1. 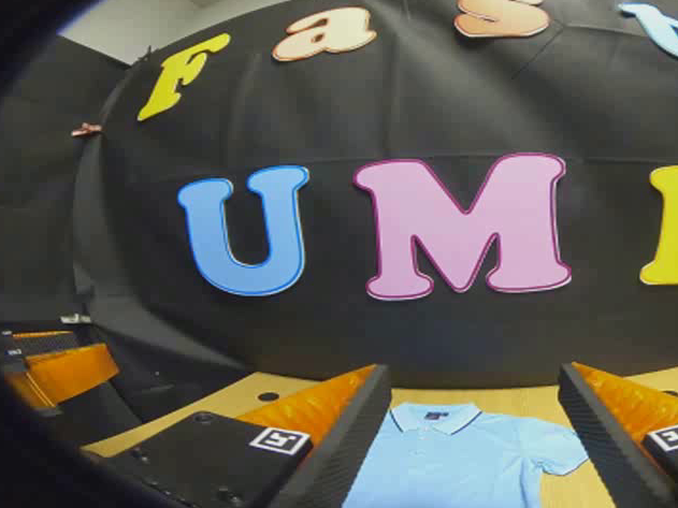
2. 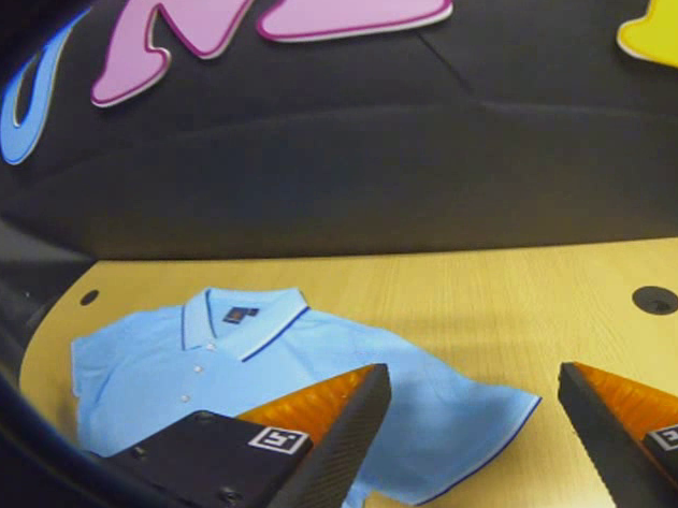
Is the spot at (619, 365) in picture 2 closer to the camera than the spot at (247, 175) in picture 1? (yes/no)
Yes.
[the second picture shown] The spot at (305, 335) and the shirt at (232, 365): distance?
Approx. 9.5 cm.
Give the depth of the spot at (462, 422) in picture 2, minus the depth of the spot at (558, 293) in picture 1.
-28.4 cm.
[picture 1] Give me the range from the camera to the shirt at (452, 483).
Approx. 34.6 cm.
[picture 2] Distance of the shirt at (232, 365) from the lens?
Approx. 30.6 cm.
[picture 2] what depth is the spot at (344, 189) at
Approx. 35.2 cm.
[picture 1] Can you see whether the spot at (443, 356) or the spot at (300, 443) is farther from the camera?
The spot at (443, 356).
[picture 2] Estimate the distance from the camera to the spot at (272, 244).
Approx. 45.7 cm.
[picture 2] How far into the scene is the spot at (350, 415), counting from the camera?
Approx. 10.2 cm.
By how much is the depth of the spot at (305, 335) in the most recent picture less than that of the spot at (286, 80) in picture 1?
26.4 cm.
